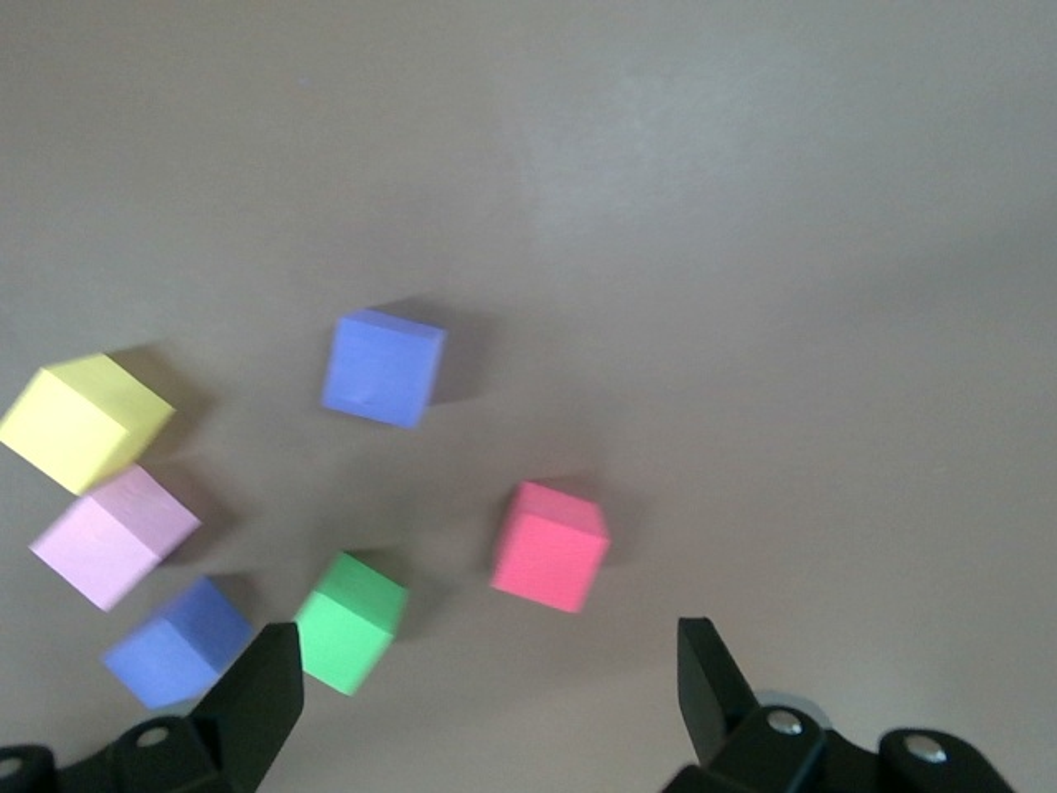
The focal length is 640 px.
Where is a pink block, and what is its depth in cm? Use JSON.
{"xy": [555, 537], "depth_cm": 43.0}
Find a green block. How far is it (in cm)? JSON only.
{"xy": [347, 620], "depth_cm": 44.2}
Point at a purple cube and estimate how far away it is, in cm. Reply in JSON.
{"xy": [383, 367], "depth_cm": 40.2}
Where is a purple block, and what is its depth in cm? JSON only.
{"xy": [177, 653], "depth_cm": 44.7}
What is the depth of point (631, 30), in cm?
41.3
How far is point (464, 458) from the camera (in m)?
0.479
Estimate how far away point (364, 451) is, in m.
0.478
